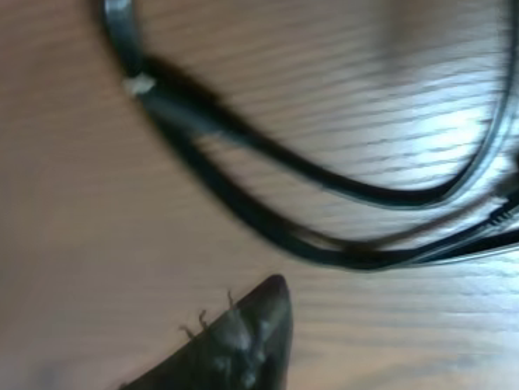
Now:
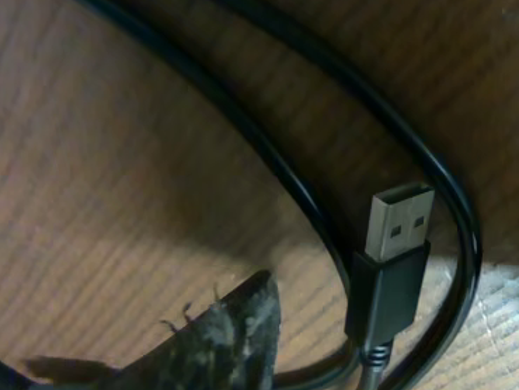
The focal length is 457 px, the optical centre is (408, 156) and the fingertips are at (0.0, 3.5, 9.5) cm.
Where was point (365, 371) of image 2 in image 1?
[481, 224]
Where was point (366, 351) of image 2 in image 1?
[506, 214]
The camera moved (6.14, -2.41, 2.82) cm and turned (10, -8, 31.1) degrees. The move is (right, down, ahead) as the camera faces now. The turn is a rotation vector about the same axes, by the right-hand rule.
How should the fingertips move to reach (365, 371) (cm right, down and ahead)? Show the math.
Same point in image 1: (481, 224)
Lens distortion: small
Corrected for the turn = (481, 224) rotated by (-10, 8, -31.1) degrees = (598, 239)
Disparity in x = 598 - 365 = 233 px
Pixels from centre = 598 - 408 = 190 px
Depth = (focal length · move right - pixels from centre · move ahead) / disparity = (457 · 6.14 - 190 · 2.82) / 233 = (2805.98 - 535.8) / 233 = 2270.18 / 233 = 9.7 cm
Right of the camera = (x - centre x) · depth / focal length = (365 - 408) · 9.7 / 457 = -0.9 cm
Down from the camera = (y - centre y) · depth / focal length = (371 - 156) · 9.7 / 457 = 4.6 cm
Offset = (right, down, depth) - fingertips = (-0.9, 4.6, 9.7) - (0.0, 3.5, 9.5) = (-0.9, 1.1, 0.2) cm
If I closed now, would that point be between the fingertips? maybe
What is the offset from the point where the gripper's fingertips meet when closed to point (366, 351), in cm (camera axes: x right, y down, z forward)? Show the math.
Same point in image 1: (506, 214)
Lens distortion: small
Corrected for the turn = (506, 214) rotated by (-10, 8, -31.1) degrees = (615, 216)
Disparity in x = 615 - 366 = 249 px
Pixels from centre = 615 - 408 = 207 px
Depth = (focal length · move right - pixels from centre · move ahead) / disparity = (457 · 6.14 - 207 · 2.82) / 249 = (2805.98 - 583.74) / 249 = 2222.24 / 249 = 8.9 cm
Right of the camera = (x - centre x) · depth / focal length = (366 - 408) · 8.9 / 457 = -0.8 cm
Down from the camera = (y - centre y) · depth / focal length = (351 - 156) · 8.9 / 457 = 3.8 cm
Offset = (right, down, depth) - fingertips = (-0.8, 3.8, 8.9) - (0.0, 3.5, 9.5) = (-0.8, 0.3, -0.6) cm
If I closed now, would that point be between the fingertips? yes
